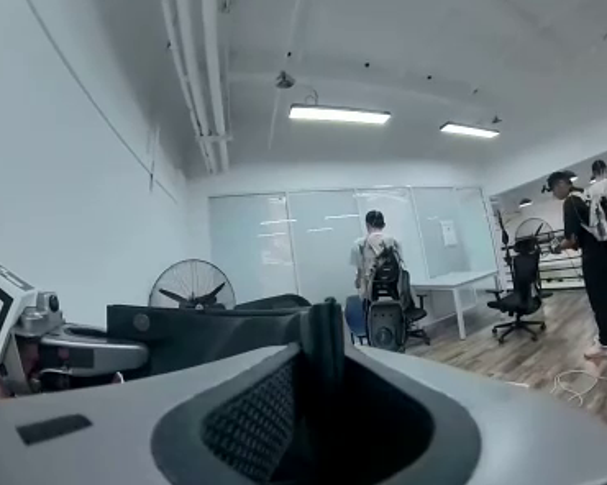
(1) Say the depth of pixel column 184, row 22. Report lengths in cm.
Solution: 123.8 centimetres
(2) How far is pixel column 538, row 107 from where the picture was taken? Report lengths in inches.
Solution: 133.7 inches
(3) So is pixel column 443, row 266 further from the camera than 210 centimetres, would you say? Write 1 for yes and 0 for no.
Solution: 1
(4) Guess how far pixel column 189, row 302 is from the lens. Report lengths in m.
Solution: 2.097 metres
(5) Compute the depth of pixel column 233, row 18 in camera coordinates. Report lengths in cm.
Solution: 227.7 centimetres
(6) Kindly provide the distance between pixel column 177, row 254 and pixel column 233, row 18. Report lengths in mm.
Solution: 2921 millimetres
